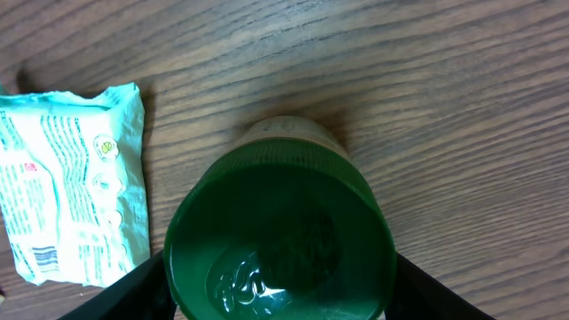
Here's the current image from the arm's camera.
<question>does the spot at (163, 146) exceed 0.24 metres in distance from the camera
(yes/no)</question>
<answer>No.</answer>
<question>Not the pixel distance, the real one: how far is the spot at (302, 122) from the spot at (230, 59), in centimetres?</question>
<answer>4.9 centimetres.</answer>
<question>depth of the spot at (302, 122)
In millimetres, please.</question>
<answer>143 millimetres.</answer>
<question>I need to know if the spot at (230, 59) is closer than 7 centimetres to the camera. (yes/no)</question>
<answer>No.</answer>
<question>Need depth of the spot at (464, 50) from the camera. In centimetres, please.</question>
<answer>14.2 centimetres.</answer>
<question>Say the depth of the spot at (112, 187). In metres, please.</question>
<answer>0.141 metres.</answer>
